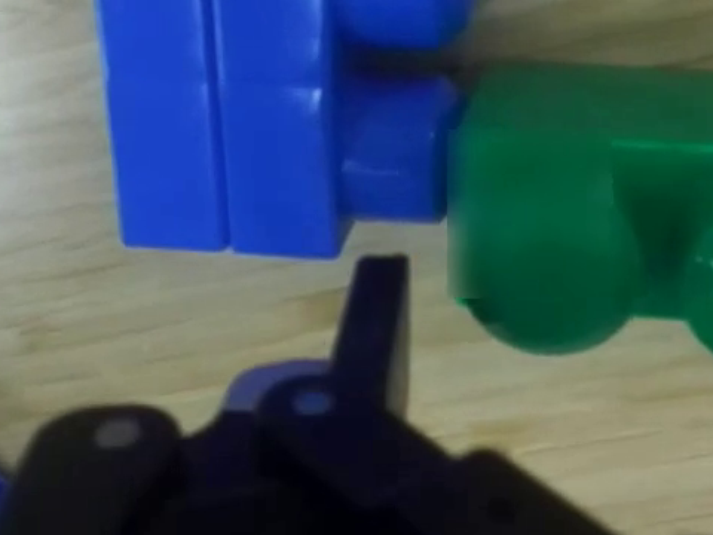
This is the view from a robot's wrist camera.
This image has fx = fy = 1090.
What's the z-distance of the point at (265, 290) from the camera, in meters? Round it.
It's about 0.23 meters away.
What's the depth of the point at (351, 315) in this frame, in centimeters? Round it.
The camera is 14 centimeters from the point at (351, 315).
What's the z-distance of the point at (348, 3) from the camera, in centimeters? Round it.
Depth: 17 centimeters.
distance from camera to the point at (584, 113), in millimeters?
It's 175 millimeters away.
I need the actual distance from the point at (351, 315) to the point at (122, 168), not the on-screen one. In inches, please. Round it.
About 3 inches.
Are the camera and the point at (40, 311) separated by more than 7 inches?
Yes
